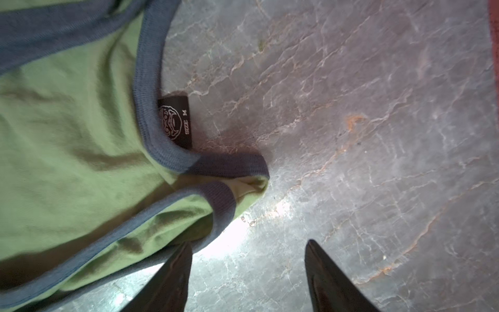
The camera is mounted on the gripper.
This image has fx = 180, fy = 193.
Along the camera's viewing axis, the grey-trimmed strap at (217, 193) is 0.126 metres out.
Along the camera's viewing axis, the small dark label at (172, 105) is 0.140 metres out.
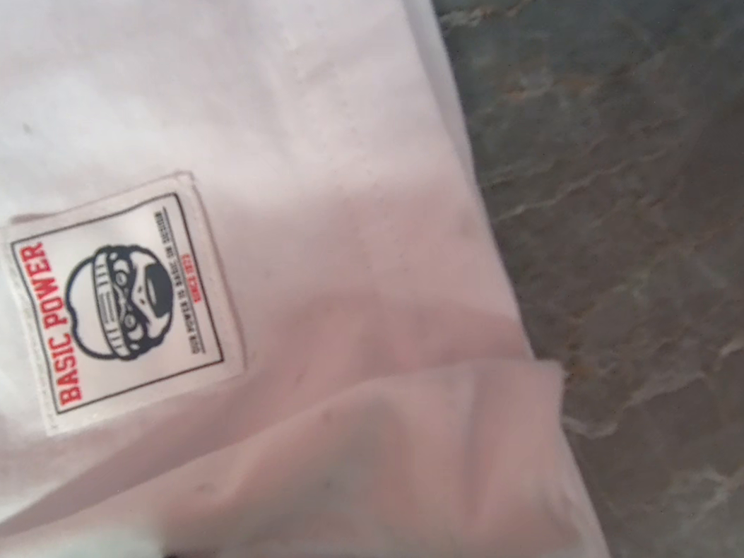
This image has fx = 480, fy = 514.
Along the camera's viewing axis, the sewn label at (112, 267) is 0.094 metres out.
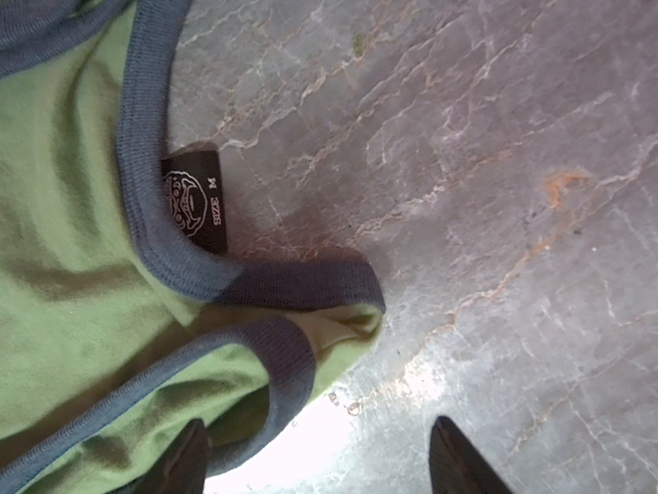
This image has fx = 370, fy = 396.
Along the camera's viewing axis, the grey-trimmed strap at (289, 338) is 0.132 metres out.
